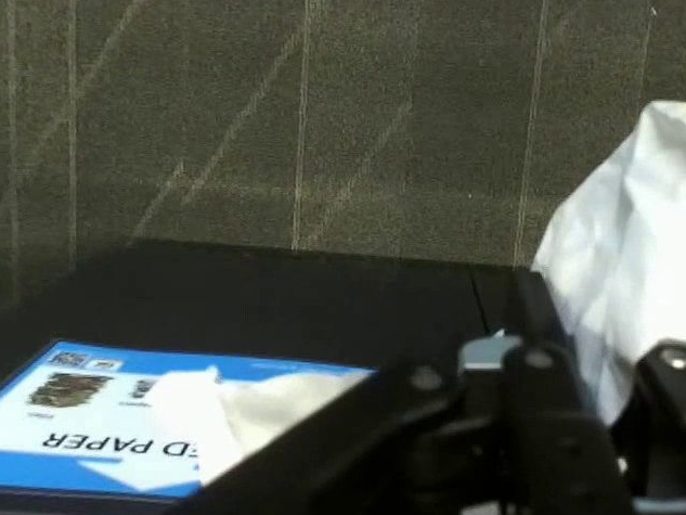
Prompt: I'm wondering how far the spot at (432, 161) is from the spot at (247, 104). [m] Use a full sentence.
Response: The estimated distance from the spot at (432, 161) to the spot at (247, 104) is 0.260m.

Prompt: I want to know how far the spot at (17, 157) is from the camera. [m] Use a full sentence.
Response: From where the picture was taken, the spot at (17, 157) is about 1.117m away.

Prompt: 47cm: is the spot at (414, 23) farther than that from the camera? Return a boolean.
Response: True

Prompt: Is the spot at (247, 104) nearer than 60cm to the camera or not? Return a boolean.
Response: False

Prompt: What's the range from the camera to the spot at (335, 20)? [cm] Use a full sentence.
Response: In this image, the depth of the spot at (335, 20) is roughly 103.6cm.

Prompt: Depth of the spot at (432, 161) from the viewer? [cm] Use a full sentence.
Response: The distance between the lens and the spot at (432, 161) is 107.0cm.

